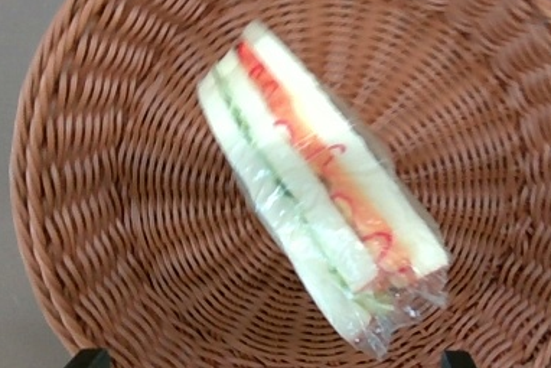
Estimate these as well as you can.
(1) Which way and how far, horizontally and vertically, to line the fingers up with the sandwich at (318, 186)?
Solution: Right by 0.01 meters and up by 0.04 meters.
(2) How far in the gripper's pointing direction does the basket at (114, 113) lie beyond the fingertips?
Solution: Roughly 0.14 meters.
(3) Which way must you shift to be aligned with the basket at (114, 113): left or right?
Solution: Left.
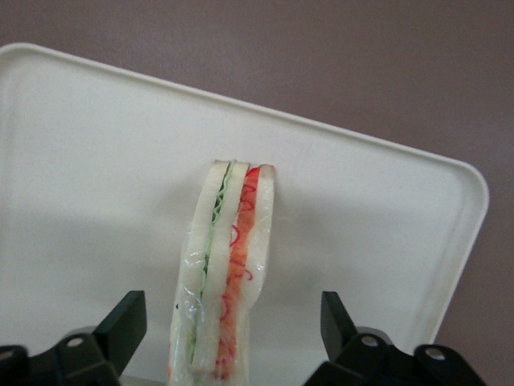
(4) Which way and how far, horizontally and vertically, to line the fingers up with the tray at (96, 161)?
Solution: Left by 0.11 meters and up by 0.07 meters.
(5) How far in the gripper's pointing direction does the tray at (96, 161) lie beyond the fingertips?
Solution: Roughly 0.08 meters.
